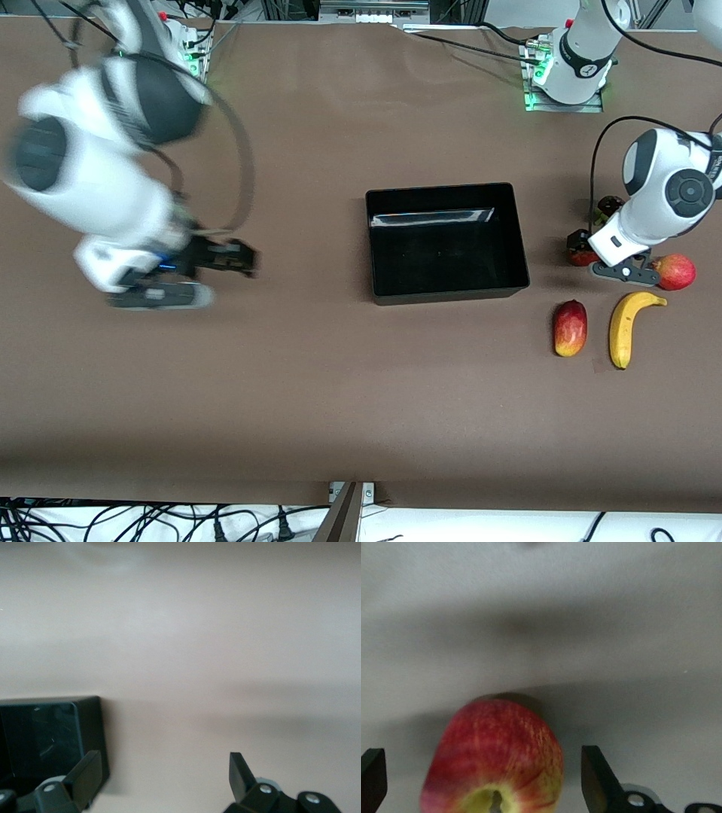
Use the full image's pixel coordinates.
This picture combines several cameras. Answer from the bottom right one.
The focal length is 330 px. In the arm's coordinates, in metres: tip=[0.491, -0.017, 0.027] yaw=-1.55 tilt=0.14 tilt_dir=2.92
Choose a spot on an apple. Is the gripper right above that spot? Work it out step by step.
Apple: at (491, 771)
Where the gripper would land: (485, 754)
Error right in the picture ≈ 0.005 m
Error up in the picture ≈ 0.007 m (measured in the arm's xy plane; from this camera angle, the point appears below the landing spot)
Picture right, in the arm's axes = (cos(yaw), sin(yaw)) = (cos(-1.55), sin(-1.55)) = (0.021, -1.000)
Picture up, in the arm's axes = (-sin(yaw), cos(yaw)) = (1.000, 0.021)
Move = error right × picture right + error up × picture up = 0.005 × (0.021, -1.000) + 0.007 × (1.000, 0.021) = (0.007, -0.005) m
Target = tip + move = (0.491, -0.017) + (0.007, -0.005) = (0.498, -0.022) m
Distance to move = √(0.007² + (-0.005)²) = 0.009 m
Lined up (within 0.02 m)? 0.009 < 0.02, so yes
